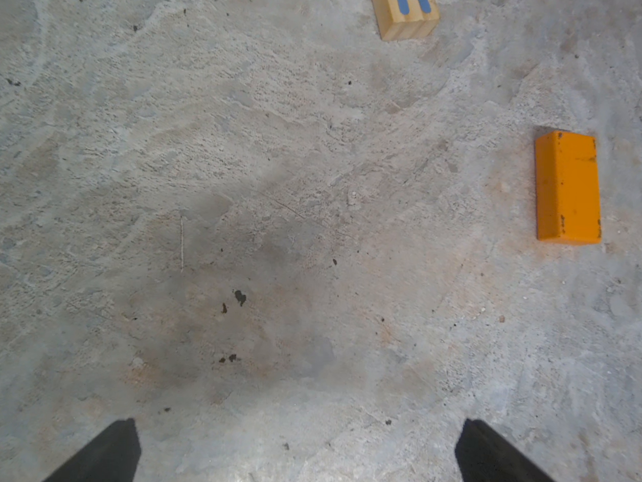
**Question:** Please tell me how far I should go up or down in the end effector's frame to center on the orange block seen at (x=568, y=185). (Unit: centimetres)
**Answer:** 2.8 centimetres up

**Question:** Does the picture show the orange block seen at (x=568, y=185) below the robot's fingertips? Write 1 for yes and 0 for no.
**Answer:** 0

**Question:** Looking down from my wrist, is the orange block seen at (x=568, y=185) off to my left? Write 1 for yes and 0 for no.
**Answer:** 0

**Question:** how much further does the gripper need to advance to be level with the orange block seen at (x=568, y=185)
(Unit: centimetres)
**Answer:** roughly 11.9 centimetres

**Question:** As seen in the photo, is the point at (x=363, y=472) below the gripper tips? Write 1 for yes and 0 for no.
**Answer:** 1

